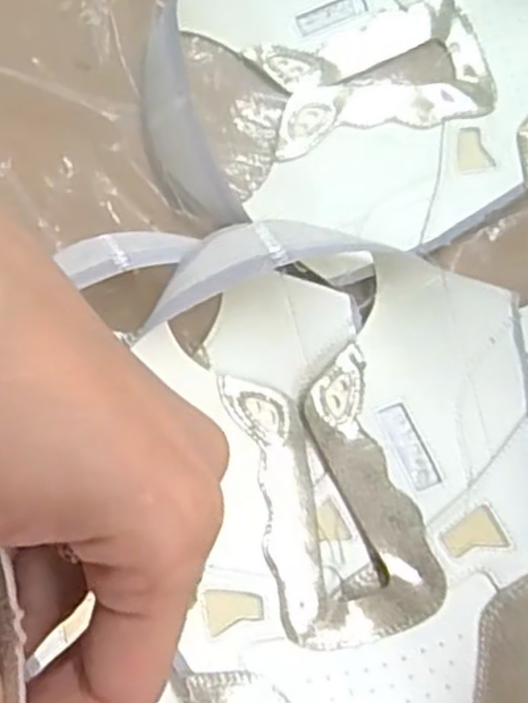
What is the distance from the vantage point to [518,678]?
308 millimetres

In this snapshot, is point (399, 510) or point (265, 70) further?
point (265, 70)

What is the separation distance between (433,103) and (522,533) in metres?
0.19

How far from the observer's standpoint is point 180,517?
15.0cm

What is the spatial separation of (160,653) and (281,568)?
16.1cm

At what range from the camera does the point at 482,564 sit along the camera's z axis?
0.32 metres

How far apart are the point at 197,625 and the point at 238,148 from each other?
20.3 cm

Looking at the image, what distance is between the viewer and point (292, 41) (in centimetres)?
37.9

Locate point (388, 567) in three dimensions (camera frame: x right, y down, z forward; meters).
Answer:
(0.047, 0.082, 0.327)

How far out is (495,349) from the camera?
0.34 m

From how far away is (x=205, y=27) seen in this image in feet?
1.23

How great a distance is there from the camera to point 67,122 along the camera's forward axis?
357mm

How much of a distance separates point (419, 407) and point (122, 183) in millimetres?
159

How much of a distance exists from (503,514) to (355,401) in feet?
0.23

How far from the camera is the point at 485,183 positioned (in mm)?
370

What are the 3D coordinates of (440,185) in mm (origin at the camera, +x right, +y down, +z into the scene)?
(78, -74, 370)

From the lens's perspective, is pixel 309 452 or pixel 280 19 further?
pixel 280 19

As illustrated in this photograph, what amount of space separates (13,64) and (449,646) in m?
0.31

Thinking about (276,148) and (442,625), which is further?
(276,148)

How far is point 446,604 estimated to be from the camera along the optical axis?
0.32 meters

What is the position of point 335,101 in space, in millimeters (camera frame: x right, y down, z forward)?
(33, -115, 374)
